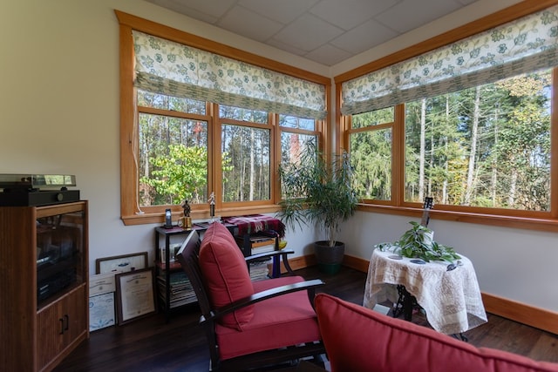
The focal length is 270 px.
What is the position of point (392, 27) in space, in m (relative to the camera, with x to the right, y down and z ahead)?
(1.24, -1.73, 2.90)

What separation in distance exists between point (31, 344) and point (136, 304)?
2.78 feet

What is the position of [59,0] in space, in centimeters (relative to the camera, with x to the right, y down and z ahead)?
(-176, -149, 213)

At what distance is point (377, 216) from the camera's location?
11.2ft

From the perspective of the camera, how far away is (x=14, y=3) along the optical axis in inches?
77.6

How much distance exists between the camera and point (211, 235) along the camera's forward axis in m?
1.58

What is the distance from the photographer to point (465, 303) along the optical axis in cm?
174

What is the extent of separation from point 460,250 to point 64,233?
3.47m

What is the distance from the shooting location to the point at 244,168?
326 cm

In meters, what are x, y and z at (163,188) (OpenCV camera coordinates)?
(-1.16, 0.03, 2.66)

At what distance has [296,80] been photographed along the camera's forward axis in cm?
360

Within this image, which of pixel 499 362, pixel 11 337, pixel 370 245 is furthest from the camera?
pixel 370 245

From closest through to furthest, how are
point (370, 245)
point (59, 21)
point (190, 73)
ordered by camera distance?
point (59, 21), point (190, 73), point (370, 245)

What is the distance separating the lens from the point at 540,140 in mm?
2279

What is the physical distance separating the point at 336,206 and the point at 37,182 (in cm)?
282

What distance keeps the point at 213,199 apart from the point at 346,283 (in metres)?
1.82

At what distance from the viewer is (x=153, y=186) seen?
2.61 meters

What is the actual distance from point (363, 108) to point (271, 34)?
1484 millimetres

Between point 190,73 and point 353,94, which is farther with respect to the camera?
point 353,94

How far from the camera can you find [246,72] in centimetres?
313

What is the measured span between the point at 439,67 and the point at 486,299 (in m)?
2.33

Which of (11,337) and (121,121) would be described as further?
(121,121)

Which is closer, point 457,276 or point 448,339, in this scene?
point 448,339
